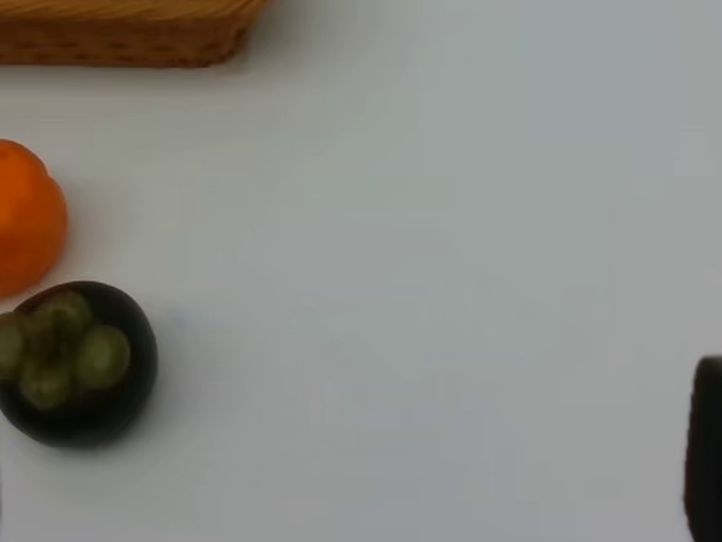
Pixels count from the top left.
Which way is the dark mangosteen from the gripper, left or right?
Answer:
Left, no doubt.
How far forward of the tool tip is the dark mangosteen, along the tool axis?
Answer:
22 centimeters along the approach axis.
